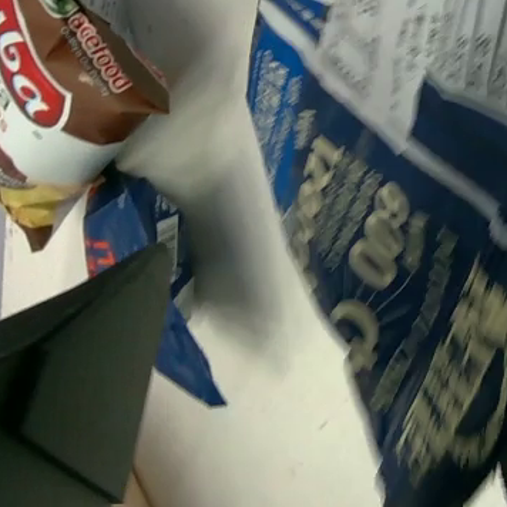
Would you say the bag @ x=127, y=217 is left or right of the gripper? Left
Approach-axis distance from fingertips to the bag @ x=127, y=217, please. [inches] 3.6 in
